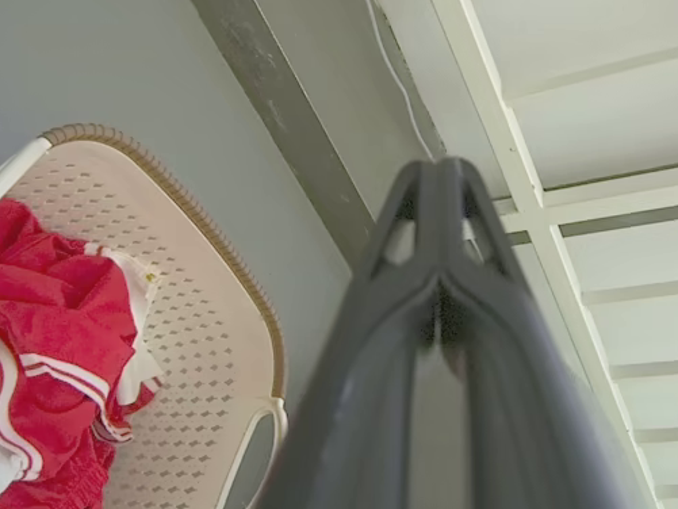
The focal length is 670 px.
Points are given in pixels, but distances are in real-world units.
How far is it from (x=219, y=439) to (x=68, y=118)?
0.298 metres

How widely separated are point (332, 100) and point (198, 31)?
7.29 inches

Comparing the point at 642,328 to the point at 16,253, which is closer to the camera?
the point at 16,253

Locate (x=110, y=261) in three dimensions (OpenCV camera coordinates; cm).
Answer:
(-17.0, 0.3, 52.0)

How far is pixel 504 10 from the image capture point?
98.9 cm

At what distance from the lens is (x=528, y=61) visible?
40.75 inches

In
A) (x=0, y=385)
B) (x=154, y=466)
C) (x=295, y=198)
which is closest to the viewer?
(x=0, y=385)

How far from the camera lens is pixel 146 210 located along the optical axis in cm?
50.1

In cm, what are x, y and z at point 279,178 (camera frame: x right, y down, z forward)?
(-7.3, -9.7, 83.2)

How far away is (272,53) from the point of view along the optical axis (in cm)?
74.6

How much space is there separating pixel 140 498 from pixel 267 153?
41.6cm

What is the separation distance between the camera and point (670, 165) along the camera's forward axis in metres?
1.073

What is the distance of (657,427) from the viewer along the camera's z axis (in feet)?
4.223

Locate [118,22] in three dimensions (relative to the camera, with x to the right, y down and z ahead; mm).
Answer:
(-216, -227, 639)

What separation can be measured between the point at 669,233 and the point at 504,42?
18.32 inches

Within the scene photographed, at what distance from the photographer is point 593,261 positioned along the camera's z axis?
1232mm

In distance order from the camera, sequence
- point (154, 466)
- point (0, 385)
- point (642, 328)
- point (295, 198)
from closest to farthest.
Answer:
1. point (0, 385)
2. point (154, 466)
3. point (295, 198)
4. point (642, 328)

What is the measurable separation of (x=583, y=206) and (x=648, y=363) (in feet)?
1.303

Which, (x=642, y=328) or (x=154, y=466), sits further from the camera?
(x=642, y=328)

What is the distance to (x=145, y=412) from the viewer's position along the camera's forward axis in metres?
0.602

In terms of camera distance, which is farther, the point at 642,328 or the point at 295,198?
the point at 642,328

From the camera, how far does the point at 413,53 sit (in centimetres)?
108.2

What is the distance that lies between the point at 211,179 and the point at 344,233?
0.237 m
